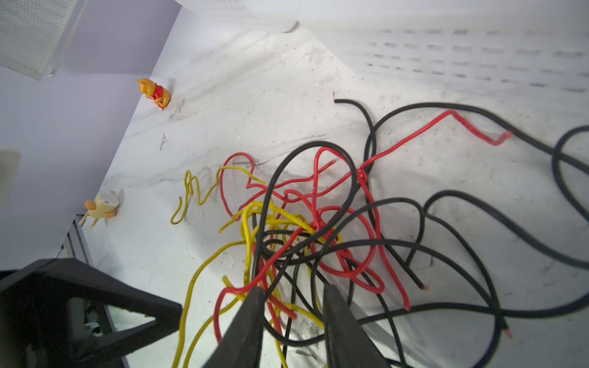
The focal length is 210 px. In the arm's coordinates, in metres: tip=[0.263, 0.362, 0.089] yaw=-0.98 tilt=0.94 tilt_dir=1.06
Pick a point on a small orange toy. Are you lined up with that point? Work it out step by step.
Small orange toy: pixel (154, 91)
Where the gripper would land if lowered vertically: (339, 280)
Gap right in the image ≈ -0.281 m
Gap up in the image ≈ 0.262 m
Image right, in the arm's axes = (cos(yaw), sin(yaw)) = (cos(-0.98), sin(-0.98)) = (0.557, -0.830)
Image up, in the arm's axes = (-sin(yaw), cos(yaw)) = (0.830, 0.557)
Move = gap right · image right + gap up · image up = -0.281 · (0.557, -0.830) + 0.262 · (0.830, 0.557) = (0.061, 0.379) m
Goal = tip + move = (0.263, 0.362) + (0.061, 0.379) = (0.324, 0.741) m
Length of the move = √(0.061² + 0.379²) = 0.384 m
Lined up (within 0.02 m)? 0.384 ≥ 0.02, so no
